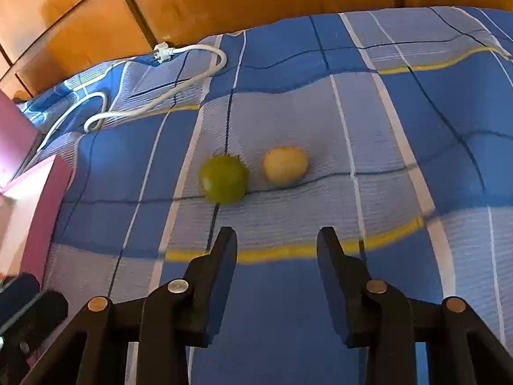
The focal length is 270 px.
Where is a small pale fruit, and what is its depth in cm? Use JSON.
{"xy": [285, 164], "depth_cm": 17.1}
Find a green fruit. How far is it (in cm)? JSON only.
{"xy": [224, 174], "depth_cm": 16.9}
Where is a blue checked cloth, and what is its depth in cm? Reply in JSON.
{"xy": [471, 146], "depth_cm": 14.1}
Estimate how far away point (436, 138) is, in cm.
16.5
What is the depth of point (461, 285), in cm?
10.0
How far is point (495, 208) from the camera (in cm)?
11.9
